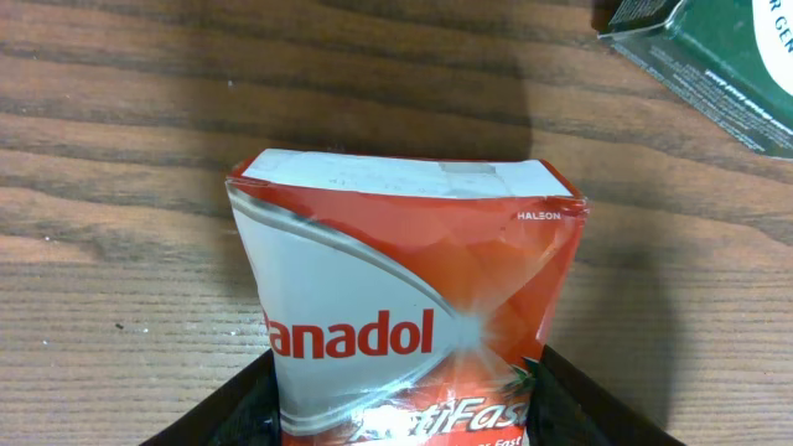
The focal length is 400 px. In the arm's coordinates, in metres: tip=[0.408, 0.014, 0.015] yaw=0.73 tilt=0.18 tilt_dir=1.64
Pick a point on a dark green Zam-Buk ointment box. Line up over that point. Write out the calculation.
Dark green Zam-Buk ointment box: at (711, 45)
Spot straight below the gripper: (396, 366)
Gap right in the image ≈ 0.063 m
Gap up in the image ≈ 0.071 m
Image right, in the arm's axes = (cos(yaw), sin(yaw)) = (cos(0.73), sin(0.73)) = (0.745, 0.667)
Image up, in the arm's axes = (-sin(yaw), cos(yaw)) = (-0.667, 0.745)
Move = gap right × image right + gap up × image up = 0.063 × (0.745, 0.667) + 0.071 × (-0.667, 0.745) = (0.000, 0.095) m
New position = tip + move = (0.408, 0.014) + (0.000, 0.095) = (0.408, 0.109) m
Distance to move = √(0.000² + 0.095²) = 0.095 m
Lined up before the move (within 0.02 m)? 0.095 ≥ 0.02, so no
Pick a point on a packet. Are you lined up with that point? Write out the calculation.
Packet: at (411, 252)
Spot straight below the gripper: (396, 366)
Gap right in the image ≈ 0.000 m
Gap up in the image ≈ 0.036 m
Image right, in the arm's axes = (cos(yaw), sin(yaw)) = (cos(0.73), sin(0.73)) = (0.745, 0.667)
Image up, in the arm's axes = (-sin(yaw), cos(yaw)) = (-0.667, 0.745)
Move = gap right × image right + gap up × image up = 0.000 × (0.745, 0.667) + 0.036 × (-0.667, 0.745) = (-0.024, 0.027) m
New position = tip + move = (0.408, 0.014) + (-0.024, 0.027) = (0.384, 0.041) m
Distance to move = √((-0.024)² + 0.027²) = 0.036 m
Lined up (within 0.02 m)? 0.036 ≥ 0.02, so no
